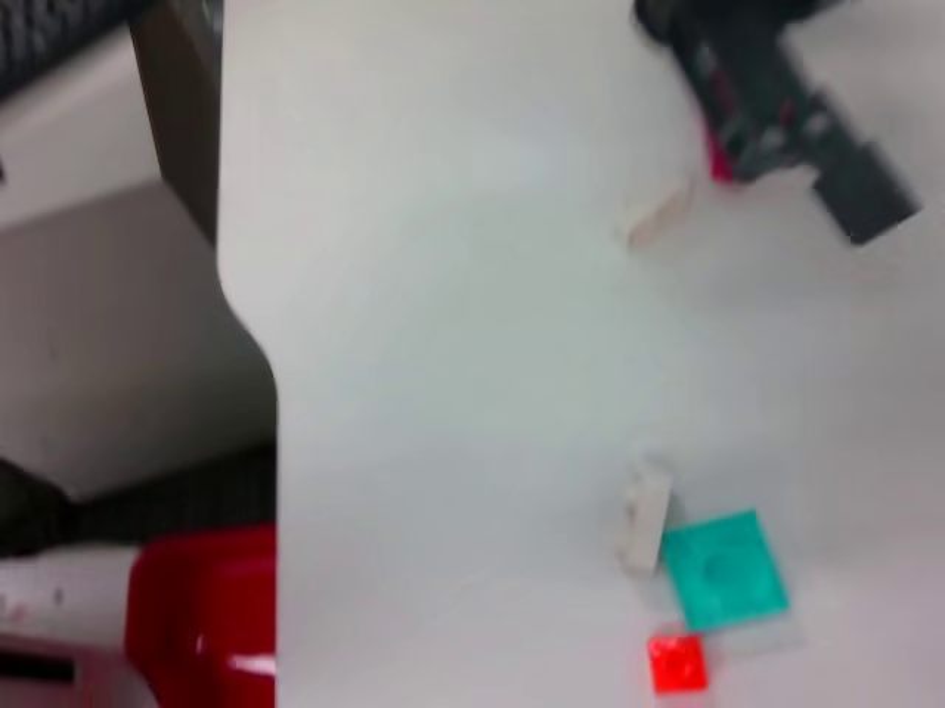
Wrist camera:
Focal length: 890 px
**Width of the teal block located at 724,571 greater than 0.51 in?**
Yes.

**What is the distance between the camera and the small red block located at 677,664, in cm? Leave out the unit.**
27.5

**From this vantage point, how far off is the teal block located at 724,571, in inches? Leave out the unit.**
11.1

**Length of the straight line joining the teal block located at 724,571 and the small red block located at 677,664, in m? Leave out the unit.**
0.032

